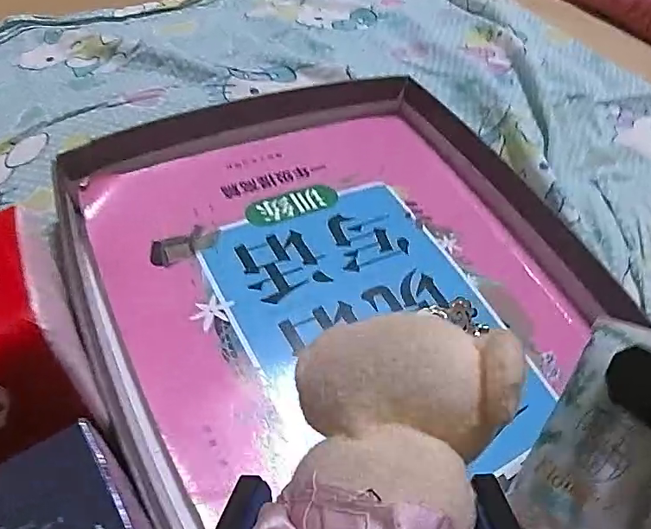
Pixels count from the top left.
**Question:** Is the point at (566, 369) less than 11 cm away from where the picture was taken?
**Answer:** No.

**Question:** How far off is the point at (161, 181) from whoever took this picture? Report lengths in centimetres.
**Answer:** Approx. 28.0 cm.

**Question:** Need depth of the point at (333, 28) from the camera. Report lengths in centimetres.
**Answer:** Approx. 44.6 cm.

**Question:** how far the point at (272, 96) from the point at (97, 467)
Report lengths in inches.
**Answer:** Approx. 9.3 in.

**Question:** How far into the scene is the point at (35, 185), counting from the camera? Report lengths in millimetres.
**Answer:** Approx. 292 mm.

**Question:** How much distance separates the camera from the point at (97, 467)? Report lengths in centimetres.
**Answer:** Approx. 13.0 cm.

